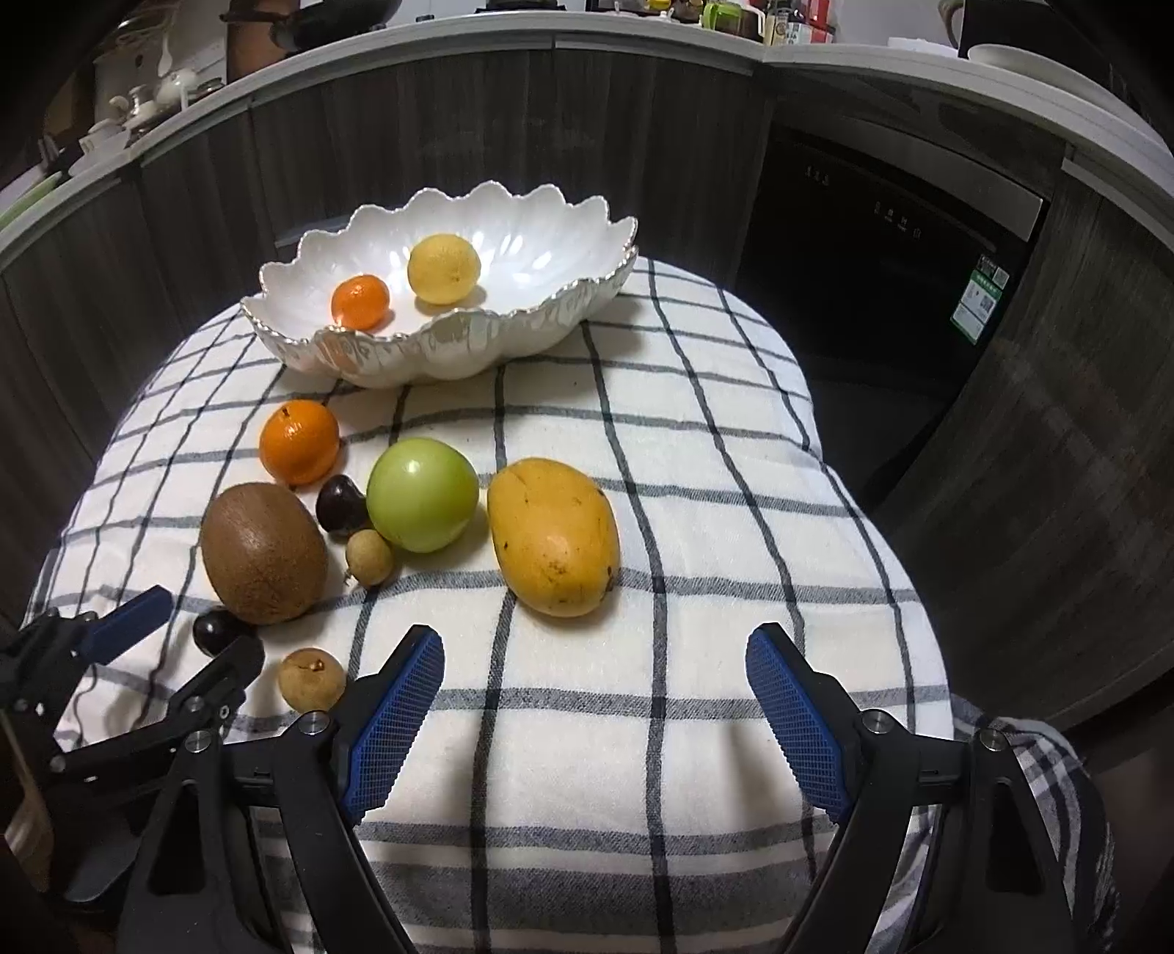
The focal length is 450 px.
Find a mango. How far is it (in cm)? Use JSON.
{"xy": [552, 525], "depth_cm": 16.4}
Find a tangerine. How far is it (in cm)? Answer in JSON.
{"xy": [299, 435], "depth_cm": 19.0}
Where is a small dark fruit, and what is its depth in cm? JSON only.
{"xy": [340, 508], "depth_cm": 18.1}
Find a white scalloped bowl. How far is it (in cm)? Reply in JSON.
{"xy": [556, 260], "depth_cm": 33.8}
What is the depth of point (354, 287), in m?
0.264
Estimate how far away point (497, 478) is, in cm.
19.3
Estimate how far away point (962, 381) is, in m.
0.331
